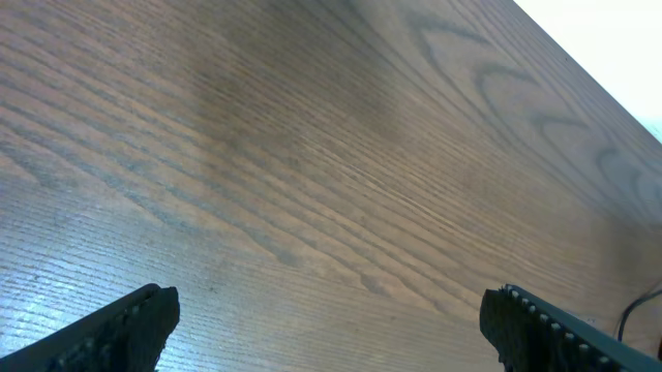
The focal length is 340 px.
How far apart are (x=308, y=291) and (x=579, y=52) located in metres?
0.432

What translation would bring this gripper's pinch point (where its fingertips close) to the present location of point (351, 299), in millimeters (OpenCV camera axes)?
(16, 65, 199)

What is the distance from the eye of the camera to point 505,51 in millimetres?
369

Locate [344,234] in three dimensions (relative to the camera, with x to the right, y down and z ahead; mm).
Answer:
(10, 41, 290)

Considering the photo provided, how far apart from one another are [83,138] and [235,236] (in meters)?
0.116

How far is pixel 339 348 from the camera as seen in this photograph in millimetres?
291

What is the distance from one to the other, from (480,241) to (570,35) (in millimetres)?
268

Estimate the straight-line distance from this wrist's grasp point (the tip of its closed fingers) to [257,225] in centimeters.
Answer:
17.3

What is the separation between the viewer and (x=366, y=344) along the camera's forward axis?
0.302m

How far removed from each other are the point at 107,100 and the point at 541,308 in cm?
25.2

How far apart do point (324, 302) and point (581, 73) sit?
0.435 metres

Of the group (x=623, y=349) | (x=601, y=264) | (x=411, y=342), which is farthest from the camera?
(x=601, y=264)

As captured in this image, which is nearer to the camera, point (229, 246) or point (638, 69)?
point (229, 246)

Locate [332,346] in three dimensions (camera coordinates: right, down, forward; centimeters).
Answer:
(-0.1, 13.8, 28.8)

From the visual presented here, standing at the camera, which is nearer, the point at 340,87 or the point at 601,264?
the point at 340,87

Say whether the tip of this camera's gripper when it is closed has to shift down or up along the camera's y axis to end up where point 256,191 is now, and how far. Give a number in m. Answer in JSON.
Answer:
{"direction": "up", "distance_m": 0.030}

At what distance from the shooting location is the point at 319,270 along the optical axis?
0.922 ft

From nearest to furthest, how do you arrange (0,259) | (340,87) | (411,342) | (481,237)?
(0,259) < (340,87) < (411,342) < (481,237)

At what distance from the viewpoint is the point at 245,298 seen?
0.839ft

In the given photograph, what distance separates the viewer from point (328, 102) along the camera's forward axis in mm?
280

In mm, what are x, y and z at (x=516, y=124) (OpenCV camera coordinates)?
(208, -70, 379)

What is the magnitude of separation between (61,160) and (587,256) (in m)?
0.571

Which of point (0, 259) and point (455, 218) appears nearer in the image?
point (0, 259)

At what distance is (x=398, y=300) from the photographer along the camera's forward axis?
316 mm

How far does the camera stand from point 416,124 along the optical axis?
32.0 centimetres

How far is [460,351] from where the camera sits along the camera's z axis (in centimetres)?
35.1

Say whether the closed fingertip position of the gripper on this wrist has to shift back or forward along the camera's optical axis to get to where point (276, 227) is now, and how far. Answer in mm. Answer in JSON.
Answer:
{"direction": "forward", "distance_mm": 169}
